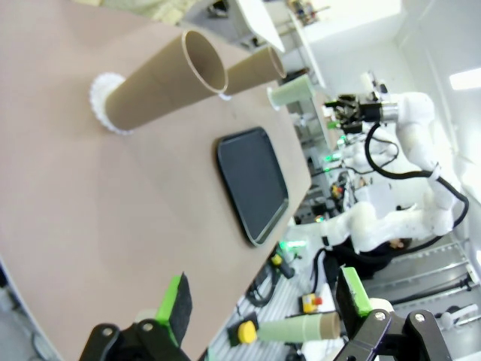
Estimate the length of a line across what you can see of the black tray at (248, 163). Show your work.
Actual size ≈ 26.1 cm
Edge pixels: (237, 134), (272, 228)
Size in pixels = √((272 − 237)² + (228 − 134)²) = 100 px
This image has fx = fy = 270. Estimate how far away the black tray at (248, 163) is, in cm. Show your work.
Distance = focal length × actual size ÷ size in pixels = 270 × 26.1 ÷ 100 = 70.5 cm
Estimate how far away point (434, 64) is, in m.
3.058
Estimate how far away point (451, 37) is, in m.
2.372
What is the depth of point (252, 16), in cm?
119.9
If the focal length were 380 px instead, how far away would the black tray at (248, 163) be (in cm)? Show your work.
Distance = focal length × actual size ÷ size in pixels = 380 × 26.1 ÷ 100 = 99.2 cm
